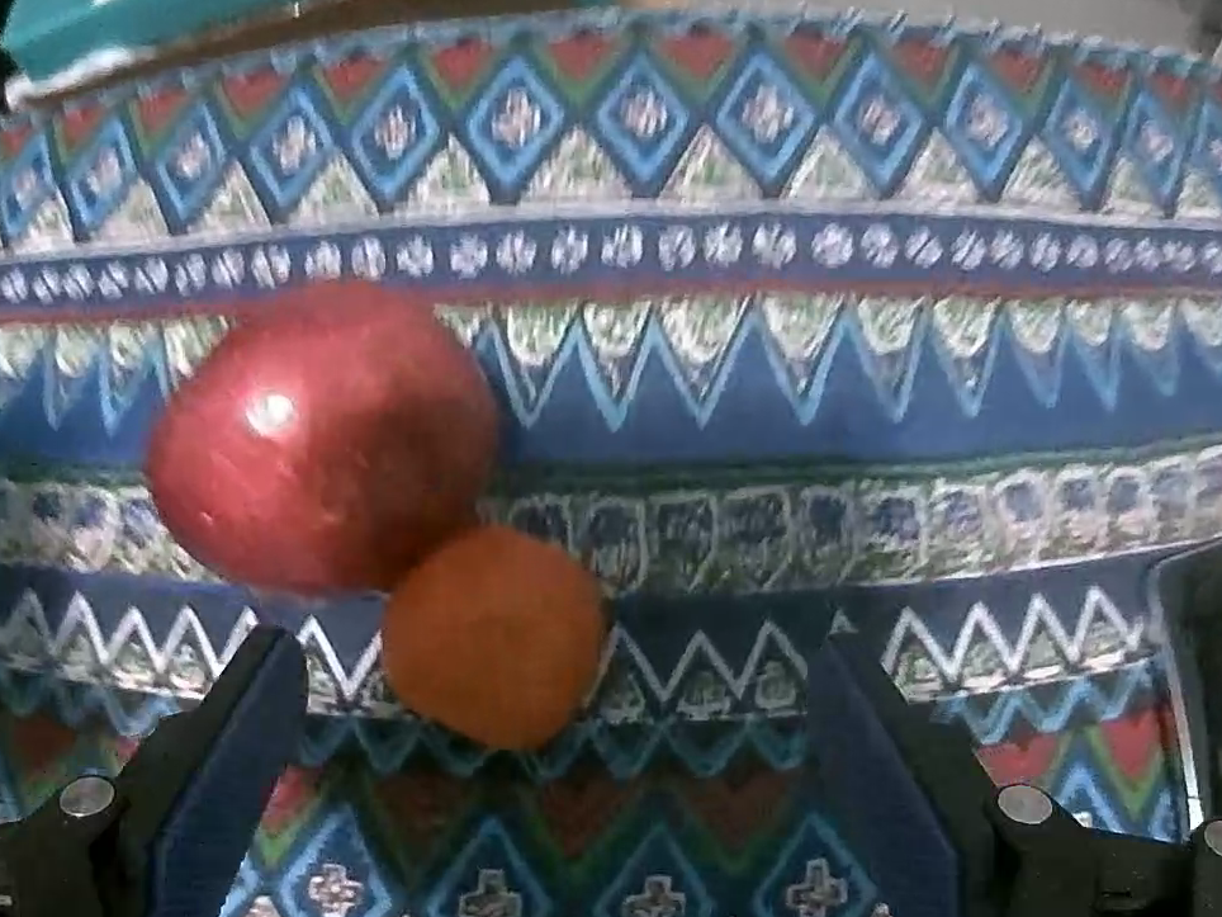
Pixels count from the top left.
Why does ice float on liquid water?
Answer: Ice floats because it is less dense than liquid water.
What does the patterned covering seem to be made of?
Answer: Woven or printed fabric
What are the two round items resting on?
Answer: They are resting on a mostly blue cloth with zigzags and diamonds.
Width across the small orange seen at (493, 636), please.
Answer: 4.3 cm
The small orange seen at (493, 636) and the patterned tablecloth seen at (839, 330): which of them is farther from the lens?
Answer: the patterned tablecloth
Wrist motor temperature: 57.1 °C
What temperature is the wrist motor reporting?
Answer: The wrist motor is reporting 57.1 °C.
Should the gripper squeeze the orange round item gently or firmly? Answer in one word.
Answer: Gently
